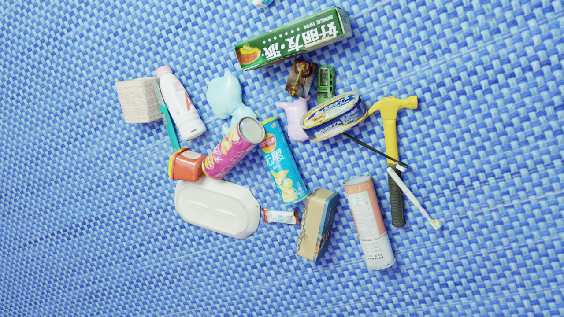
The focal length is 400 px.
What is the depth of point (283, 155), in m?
0.95
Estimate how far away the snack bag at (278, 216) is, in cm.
105.0
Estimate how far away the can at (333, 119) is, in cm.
90.4
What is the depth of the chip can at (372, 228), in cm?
94.9
